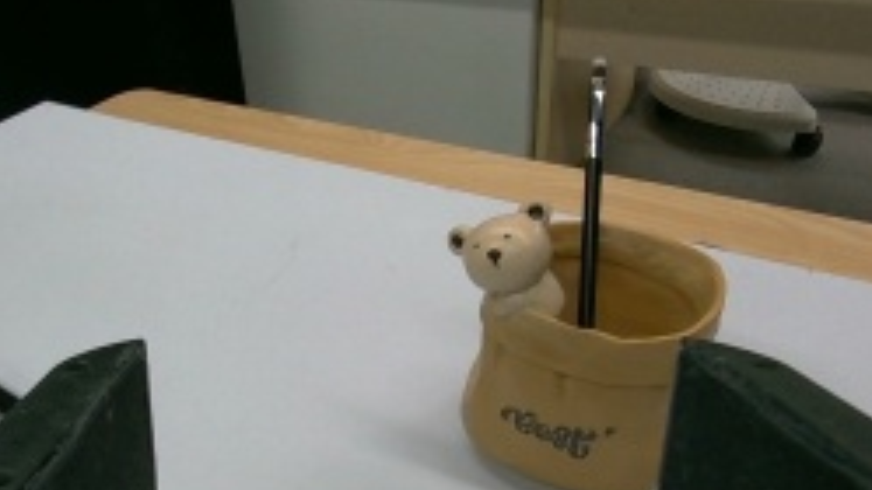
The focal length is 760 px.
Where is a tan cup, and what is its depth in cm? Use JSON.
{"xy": [569, 397], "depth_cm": 24.7}
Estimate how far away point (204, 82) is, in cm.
161.7
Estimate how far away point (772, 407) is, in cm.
8.3
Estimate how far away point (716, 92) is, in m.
1.697
